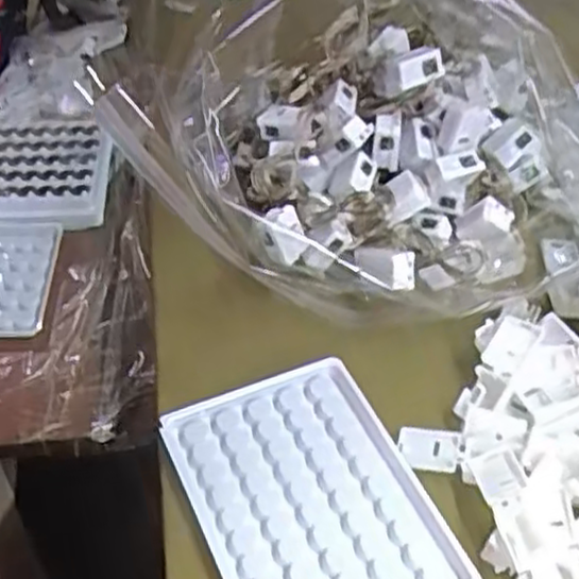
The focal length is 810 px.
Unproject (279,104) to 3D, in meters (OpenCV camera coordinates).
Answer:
(-0.005, -0.097, 0.434)

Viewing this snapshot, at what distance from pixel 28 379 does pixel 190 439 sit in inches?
4.68

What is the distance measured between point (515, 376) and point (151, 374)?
0.634 ft

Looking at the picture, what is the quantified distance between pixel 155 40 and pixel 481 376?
0.417 m

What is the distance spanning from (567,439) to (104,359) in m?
0.246

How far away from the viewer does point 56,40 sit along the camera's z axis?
63.0 cm

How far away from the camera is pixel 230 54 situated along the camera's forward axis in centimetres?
38.6

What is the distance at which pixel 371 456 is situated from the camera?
0.360 m

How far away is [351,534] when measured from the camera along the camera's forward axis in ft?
1.101

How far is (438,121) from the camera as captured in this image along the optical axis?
1.403 ft

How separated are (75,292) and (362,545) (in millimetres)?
239

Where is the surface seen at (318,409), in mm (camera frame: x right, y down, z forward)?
(13, 56, 377)

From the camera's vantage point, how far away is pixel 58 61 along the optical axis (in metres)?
0.642

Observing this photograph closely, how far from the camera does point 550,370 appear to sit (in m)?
0.375

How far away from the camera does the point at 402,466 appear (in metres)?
0.357

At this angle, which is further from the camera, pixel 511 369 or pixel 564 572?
pixel 511 369

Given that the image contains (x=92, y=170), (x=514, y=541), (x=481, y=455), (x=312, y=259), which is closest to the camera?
(x=514, y=541)

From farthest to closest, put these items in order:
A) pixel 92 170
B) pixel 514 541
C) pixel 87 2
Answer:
pixel 87 2 → pixel 92 170 → pixel 514 541

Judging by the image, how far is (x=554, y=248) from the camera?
0.457 m

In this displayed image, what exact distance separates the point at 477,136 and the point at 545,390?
5.55 inches

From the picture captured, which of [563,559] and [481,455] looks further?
[481,455]

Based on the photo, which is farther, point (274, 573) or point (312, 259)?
point (312, 259)

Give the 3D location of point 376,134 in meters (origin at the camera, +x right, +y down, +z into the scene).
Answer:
(0.044, -0.078, 0.416)
